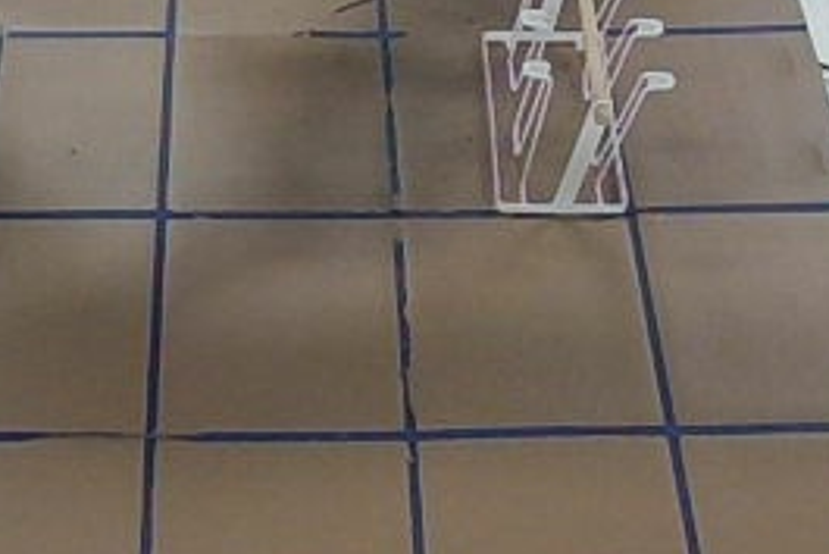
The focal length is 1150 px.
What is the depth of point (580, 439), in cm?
105.4
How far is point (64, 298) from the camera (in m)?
1.131
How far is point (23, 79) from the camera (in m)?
1.264
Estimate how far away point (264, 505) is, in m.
1.029
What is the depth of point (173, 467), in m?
1.049
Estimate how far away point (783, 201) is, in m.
1.179
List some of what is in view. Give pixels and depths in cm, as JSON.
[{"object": "white wire cup rack", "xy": [561, 111], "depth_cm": 123.2}, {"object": "wooden rack dowel", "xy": [599, 89], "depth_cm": 102.1}]
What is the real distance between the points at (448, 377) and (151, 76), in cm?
46.9
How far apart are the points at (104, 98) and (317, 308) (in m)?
0.343
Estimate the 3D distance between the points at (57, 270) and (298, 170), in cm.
26.9
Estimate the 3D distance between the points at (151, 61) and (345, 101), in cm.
21.9
